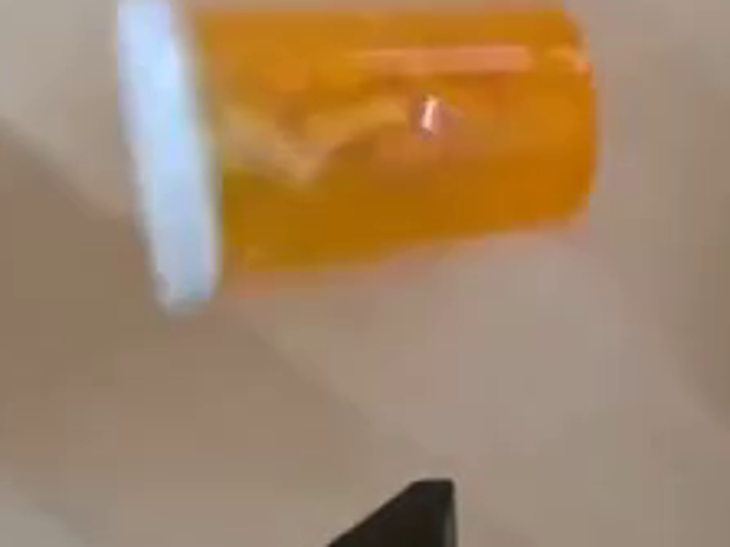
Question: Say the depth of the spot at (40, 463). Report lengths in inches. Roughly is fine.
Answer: 8

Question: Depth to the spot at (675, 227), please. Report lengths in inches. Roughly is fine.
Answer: 8

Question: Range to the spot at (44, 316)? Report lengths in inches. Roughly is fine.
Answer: 8

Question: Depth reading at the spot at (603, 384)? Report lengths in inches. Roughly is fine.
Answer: 8

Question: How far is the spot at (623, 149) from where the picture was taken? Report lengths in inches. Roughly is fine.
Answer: 8

